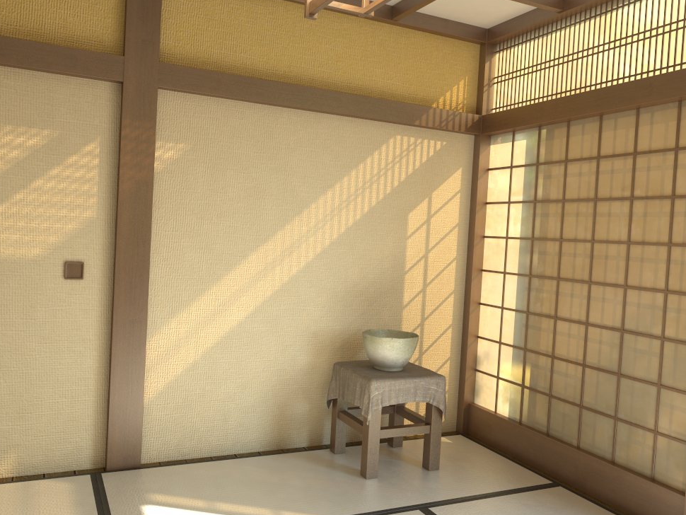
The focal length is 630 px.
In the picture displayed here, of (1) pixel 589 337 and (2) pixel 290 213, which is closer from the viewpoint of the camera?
(1) pixel 589 337

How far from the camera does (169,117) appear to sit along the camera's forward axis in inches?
146

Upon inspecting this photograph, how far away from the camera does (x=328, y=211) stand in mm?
4195

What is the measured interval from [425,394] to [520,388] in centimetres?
85

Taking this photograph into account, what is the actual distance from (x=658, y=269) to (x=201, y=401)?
2.75 meters

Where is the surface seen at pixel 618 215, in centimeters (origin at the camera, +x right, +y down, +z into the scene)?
(158, -24, 360)

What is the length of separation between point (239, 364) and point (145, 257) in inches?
35.9

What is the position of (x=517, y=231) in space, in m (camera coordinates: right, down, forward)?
(1.21, -0.18, 4.36)

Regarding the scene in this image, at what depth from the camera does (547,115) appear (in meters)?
4.02

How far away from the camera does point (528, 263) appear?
4.25 metres

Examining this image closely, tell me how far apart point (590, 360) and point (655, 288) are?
24.1 inches

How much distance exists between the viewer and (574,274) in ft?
12.7

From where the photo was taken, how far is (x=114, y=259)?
3588 mm

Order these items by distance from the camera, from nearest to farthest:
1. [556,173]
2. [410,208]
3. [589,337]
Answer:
[589,337] < [556,173] < [410,208]

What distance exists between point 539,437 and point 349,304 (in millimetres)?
1502

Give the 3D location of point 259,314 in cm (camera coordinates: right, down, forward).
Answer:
(-53, 37, 403)

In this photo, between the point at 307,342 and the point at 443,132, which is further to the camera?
the point at 443,132

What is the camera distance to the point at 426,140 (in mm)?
4500

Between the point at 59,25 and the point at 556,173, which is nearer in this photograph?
the point at 59,25

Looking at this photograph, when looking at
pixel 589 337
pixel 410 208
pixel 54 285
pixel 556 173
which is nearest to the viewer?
pixel 54 285

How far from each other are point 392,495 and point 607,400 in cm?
136

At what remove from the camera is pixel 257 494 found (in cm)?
340

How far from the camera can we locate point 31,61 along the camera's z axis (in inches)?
131
